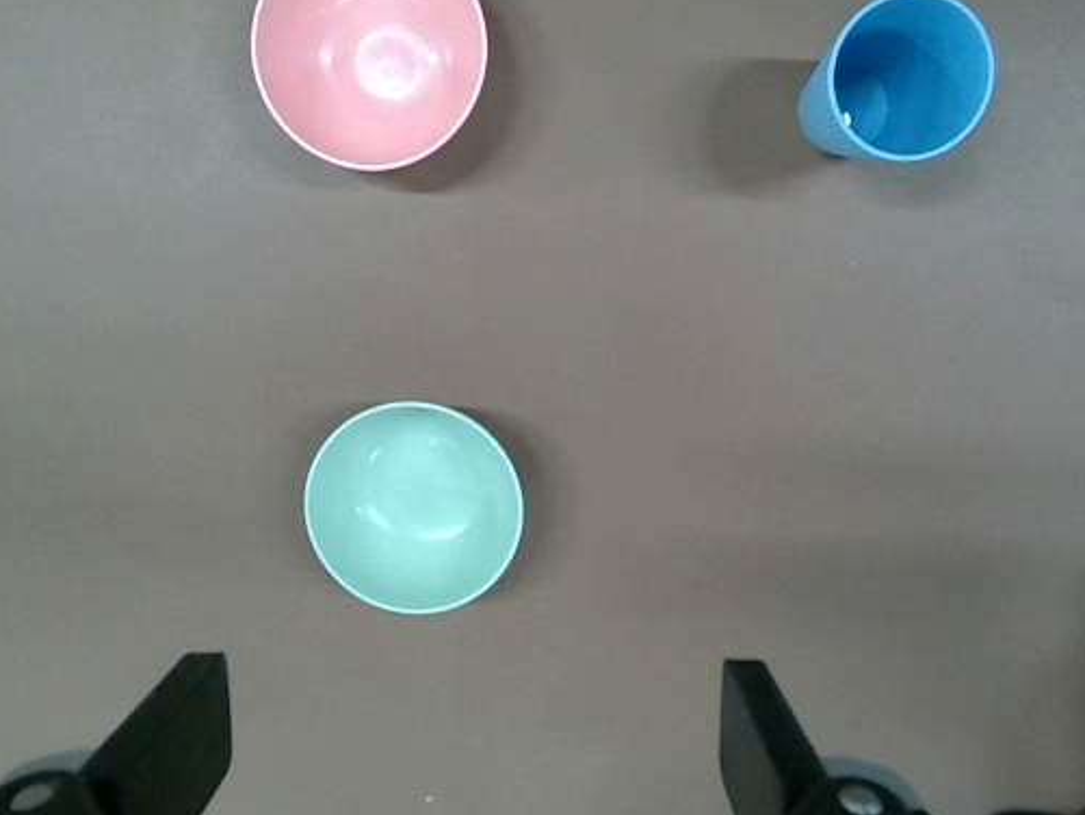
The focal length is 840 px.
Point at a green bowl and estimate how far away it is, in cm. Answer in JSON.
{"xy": [414, 497], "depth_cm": 56.3}
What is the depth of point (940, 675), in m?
0.572
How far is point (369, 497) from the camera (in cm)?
55.6
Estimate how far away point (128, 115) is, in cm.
53.6
